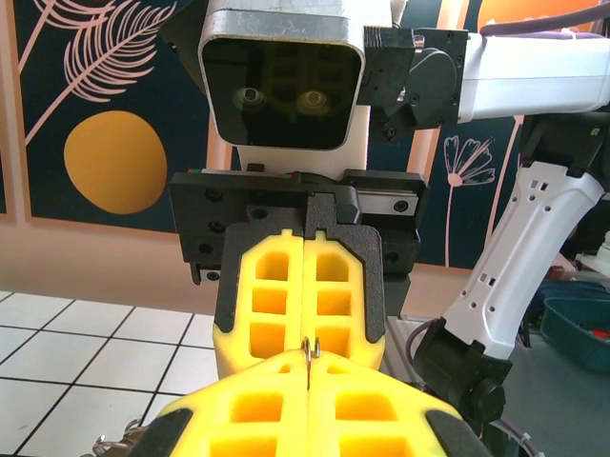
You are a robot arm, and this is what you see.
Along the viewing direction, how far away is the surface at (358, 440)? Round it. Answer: approximately 0.06 metres
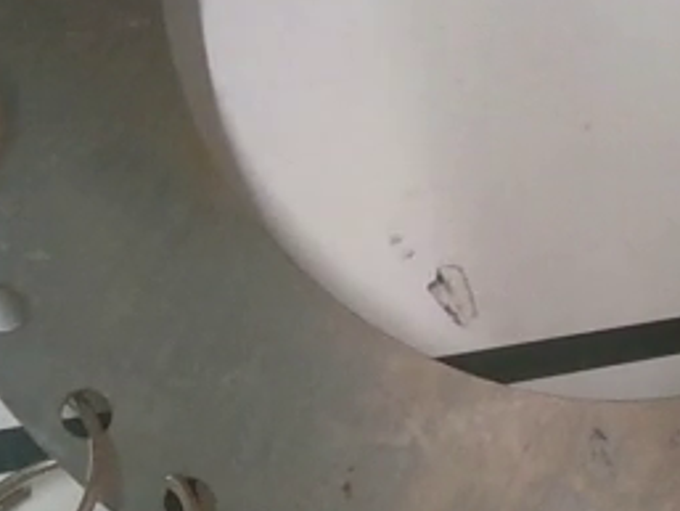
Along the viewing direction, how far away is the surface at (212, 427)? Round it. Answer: approximately 0.10 metres
